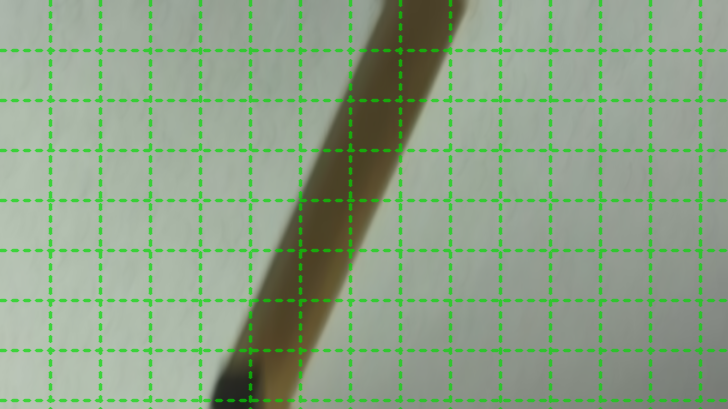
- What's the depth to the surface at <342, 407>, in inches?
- 17.7 inches
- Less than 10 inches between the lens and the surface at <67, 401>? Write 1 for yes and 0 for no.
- 0
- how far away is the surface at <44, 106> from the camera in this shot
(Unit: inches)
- 12.2 inches
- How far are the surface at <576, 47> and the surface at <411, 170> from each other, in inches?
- 3.1 inches
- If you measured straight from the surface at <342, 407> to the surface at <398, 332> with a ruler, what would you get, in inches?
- 2.0 inches
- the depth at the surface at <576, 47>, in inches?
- 14.3 inches
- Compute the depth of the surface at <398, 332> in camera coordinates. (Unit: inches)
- 16.9 inches
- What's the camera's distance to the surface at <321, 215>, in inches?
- 7.2 inches
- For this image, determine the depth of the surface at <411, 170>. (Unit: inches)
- 14.9 inches
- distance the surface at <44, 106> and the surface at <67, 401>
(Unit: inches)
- 6.2 inches
